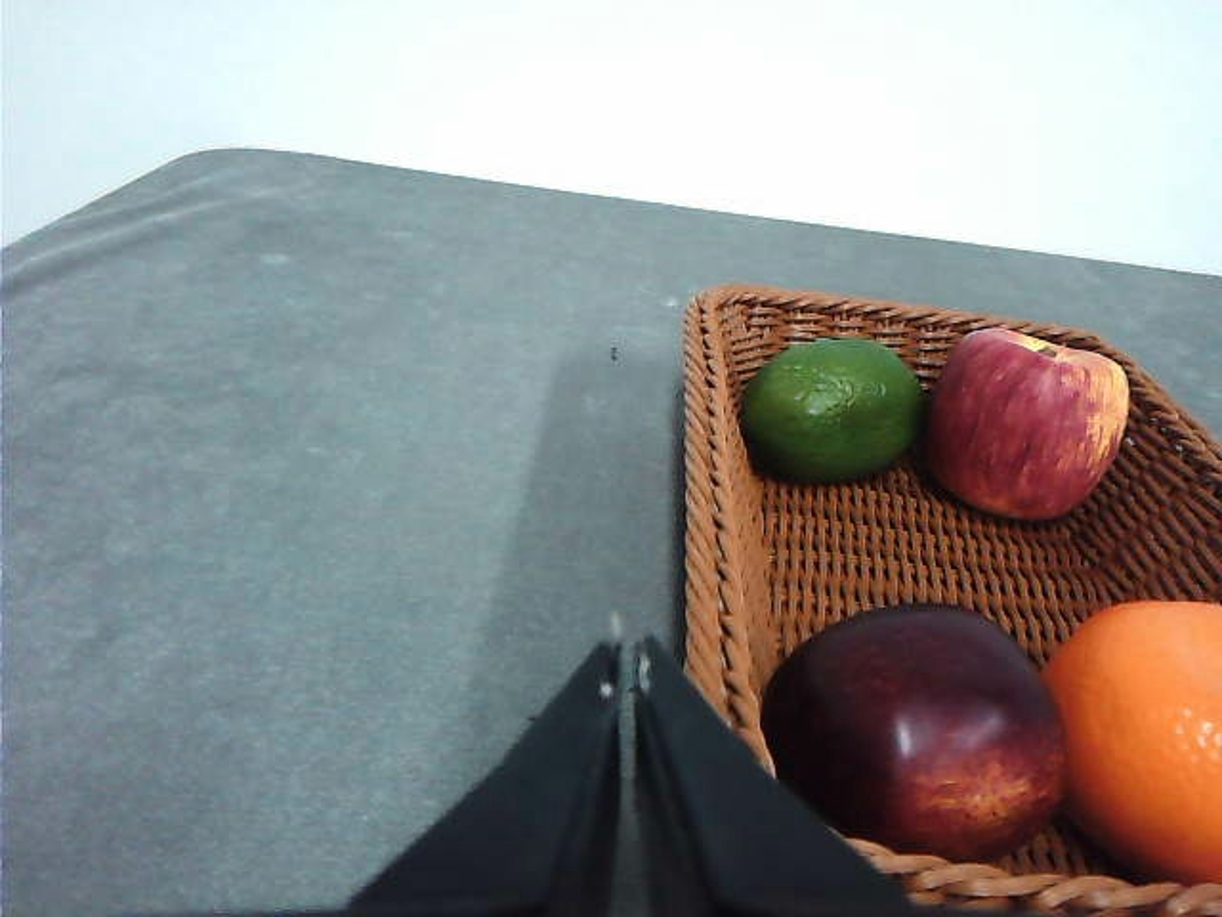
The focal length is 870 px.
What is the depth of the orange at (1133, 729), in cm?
21.8
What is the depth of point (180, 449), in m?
0.35
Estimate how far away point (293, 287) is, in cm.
49.6
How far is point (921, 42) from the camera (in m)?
0.64
